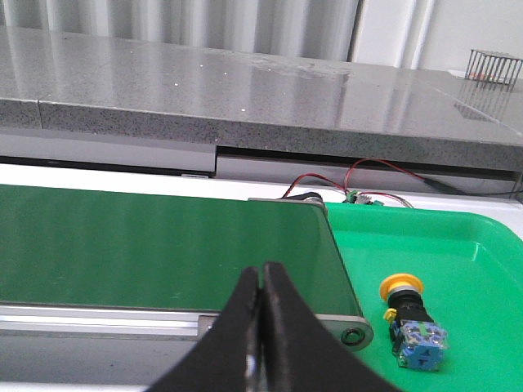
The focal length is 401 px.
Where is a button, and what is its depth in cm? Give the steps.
Location: (411, 319)
Edges: (402, 273), (426, 371)
Size in pixels = √((426 − 402)² + (371 − 273)²) = 101 px
Physical size ≈ 8.1 cm
Depth = focal length × physical size ÷ size in pixels = 401 × 8.1 ÷ 101 = 32.2 cm
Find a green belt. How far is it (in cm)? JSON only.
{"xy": [155, 245], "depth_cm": 31.5}
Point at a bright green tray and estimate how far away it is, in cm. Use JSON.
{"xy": [466, 245], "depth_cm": 48.5}
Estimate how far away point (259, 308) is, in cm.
8.9
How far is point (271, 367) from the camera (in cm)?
8.6
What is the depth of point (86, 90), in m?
0.59
